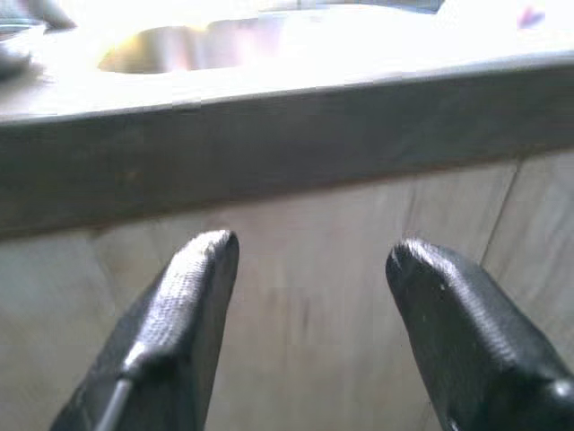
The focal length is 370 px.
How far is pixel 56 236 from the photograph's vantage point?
282 millimetres

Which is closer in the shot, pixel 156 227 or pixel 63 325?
pixel 156 227

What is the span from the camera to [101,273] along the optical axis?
313 millimetres

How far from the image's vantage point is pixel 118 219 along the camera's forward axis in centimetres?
28.3

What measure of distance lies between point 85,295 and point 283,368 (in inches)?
10.02

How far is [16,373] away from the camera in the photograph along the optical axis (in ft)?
1.195

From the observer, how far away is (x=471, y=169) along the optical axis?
334 millimetres

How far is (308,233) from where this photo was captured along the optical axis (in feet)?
1.105

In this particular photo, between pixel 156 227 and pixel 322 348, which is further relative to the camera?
pixel 322 348

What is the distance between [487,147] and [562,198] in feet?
0.510

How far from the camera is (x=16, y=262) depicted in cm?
28.9

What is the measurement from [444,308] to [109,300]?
0.330 m

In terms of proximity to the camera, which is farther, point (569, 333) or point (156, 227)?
point (569, 333)

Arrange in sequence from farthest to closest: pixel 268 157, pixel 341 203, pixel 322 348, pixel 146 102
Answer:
pixel 322 348 > pixel 341 203 > pixel 268 157 > pixel 146 102

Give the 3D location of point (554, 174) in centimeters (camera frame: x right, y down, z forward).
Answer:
(27.3, -4.2, 36.6)

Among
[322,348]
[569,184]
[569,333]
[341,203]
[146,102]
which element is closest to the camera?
[146,102]

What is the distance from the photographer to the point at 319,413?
21.90 inches

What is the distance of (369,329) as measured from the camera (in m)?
0.449

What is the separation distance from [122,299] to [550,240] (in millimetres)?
481

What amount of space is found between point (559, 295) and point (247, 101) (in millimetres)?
533

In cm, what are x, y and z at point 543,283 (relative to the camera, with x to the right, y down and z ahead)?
(34.5, 9.1, 48.3)

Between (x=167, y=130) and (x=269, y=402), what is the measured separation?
0.414 meters

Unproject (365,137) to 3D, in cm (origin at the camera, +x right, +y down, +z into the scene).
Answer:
(6.0, -6.0, 27.7)
